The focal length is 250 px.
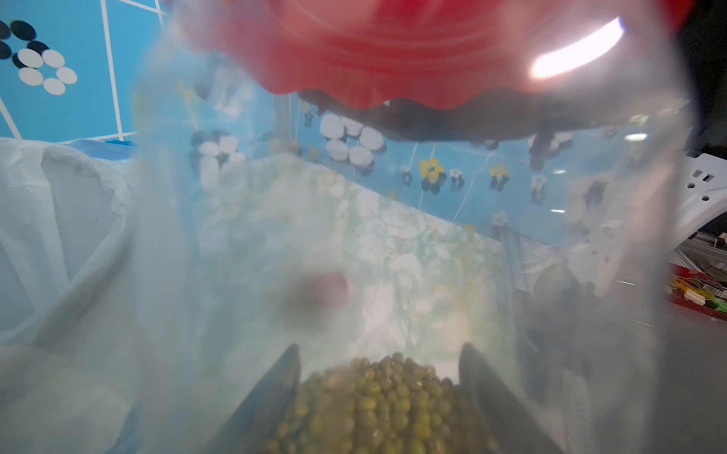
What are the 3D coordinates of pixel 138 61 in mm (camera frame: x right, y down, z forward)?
(-410, -244, 437)

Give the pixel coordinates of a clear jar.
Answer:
[393,235]

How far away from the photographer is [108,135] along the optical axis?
0.432m

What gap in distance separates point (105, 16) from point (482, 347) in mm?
644

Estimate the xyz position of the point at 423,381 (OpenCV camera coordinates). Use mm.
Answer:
(11, 35, 56)

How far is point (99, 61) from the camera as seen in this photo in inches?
15.50

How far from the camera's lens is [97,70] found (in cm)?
39.5

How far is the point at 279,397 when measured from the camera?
7.9 cm

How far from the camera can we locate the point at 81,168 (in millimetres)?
190

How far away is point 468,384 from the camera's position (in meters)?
0.083

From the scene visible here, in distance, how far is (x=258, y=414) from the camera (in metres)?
0.065

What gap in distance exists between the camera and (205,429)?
0.403ft
